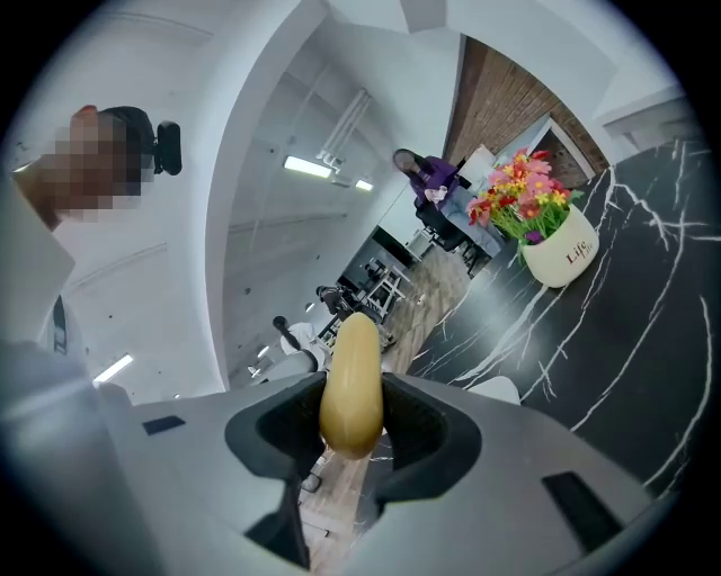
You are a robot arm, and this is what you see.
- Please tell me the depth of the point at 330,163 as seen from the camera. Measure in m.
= 2.504
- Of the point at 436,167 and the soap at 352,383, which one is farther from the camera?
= point at 436,167
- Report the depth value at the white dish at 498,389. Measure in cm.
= 15.2
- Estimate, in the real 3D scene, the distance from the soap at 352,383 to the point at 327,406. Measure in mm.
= 17
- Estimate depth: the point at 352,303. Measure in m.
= 2.717
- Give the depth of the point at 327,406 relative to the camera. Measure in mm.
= 72
